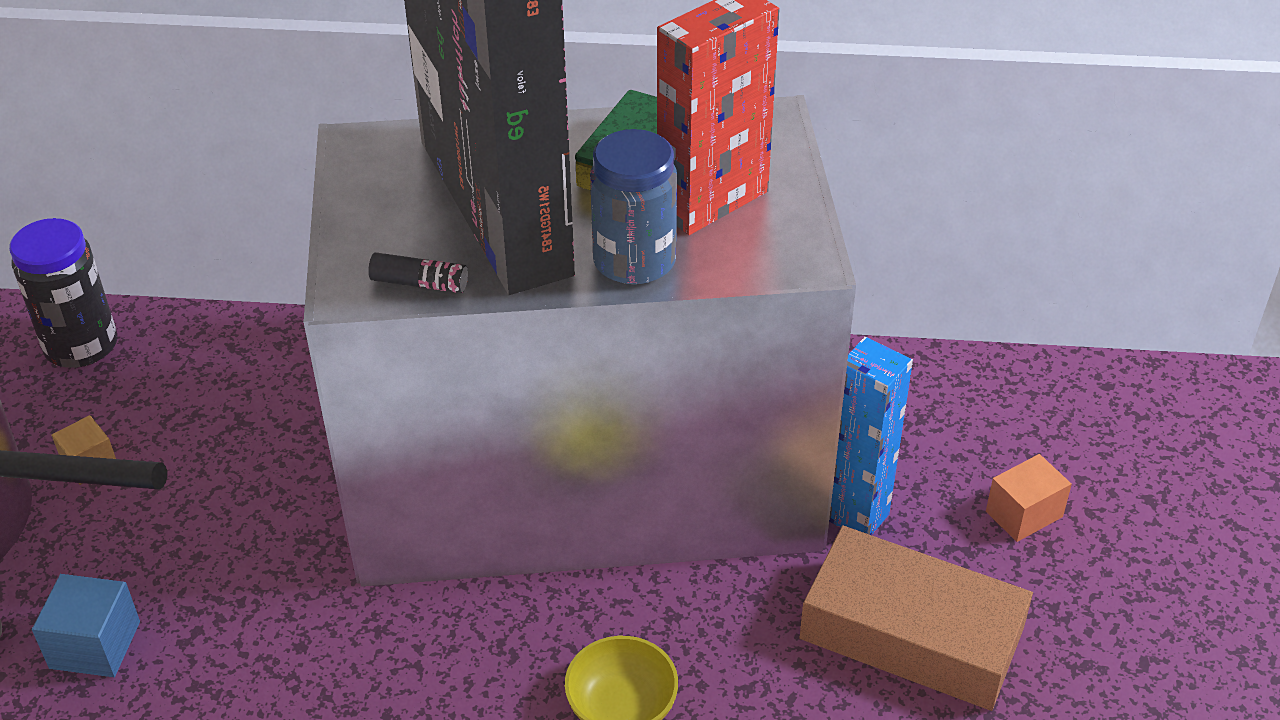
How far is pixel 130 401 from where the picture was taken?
61.74 inches

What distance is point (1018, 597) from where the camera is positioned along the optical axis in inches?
52.60

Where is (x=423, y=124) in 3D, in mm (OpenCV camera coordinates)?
(-172, -187, 1319)

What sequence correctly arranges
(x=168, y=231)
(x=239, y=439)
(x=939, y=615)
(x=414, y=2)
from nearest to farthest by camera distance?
(x=414, y=2), (x=939, y=615), (x=239, y=439), (x=168, y=231)

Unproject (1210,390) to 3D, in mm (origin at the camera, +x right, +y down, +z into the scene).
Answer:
(540, 29, 1570)

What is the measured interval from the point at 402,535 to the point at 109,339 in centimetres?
42.6

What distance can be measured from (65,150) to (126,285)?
214 millimetres

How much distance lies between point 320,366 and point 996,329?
1046 millimetres

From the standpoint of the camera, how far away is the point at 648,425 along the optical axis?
1.30 metres

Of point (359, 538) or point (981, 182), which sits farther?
point (981, 182)

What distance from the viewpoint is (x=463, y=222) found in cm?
127.7

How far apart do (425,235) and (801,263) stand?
0.940 ft

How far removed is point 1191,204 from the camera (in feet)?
6.13

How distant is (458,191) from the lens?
1.27 metres

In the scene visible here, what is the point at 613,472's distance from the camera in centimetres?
133.8

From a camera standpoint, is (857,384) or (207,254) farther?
(207,254)

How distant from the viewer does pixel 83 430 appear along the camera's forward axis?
1490 millimetres
